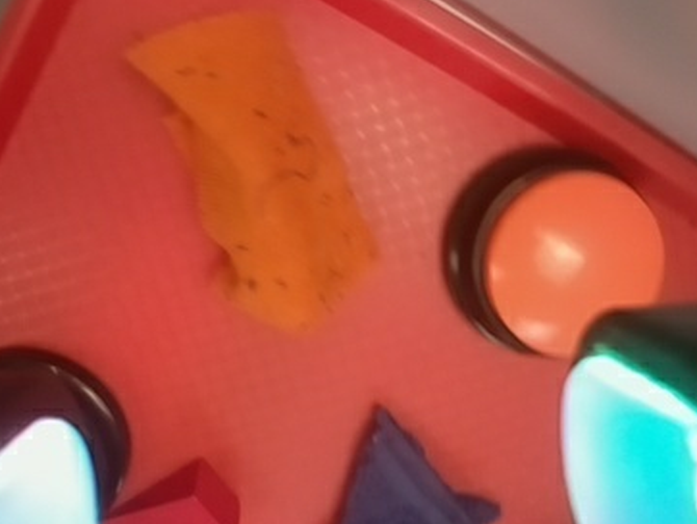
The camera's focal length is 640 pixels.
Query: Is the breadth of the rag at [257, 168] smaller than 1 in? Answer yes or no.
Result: no
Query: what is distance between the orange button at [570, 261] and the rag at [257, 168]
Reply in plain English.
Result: Roughly 5.0 in in a straight line.
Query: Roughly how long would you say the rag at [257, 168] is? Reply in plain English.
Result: It's 4.2 in long.
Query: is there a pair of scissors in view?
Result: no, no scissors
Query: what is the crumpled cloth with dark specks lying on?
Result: it's lying on the red tray.
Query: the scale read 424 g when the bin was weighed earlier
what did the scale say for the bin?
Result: 424 g
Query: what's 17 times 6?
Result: 17 times 6 is 102.
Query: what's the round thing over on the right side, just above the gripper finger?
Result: it's an orange domed push button with a black base.
